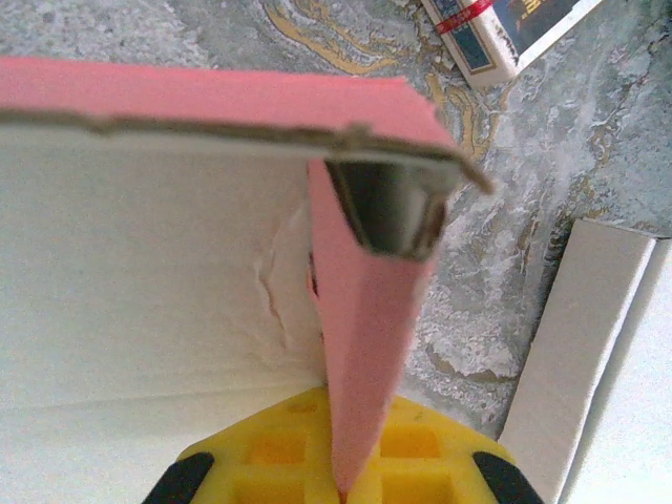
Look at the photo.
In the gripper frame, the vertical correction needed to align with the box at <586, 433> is 2.7 cm down.
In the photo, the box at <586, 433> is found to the right of the gripper.
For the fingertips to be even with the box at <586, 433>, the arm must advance 1.6 cm.
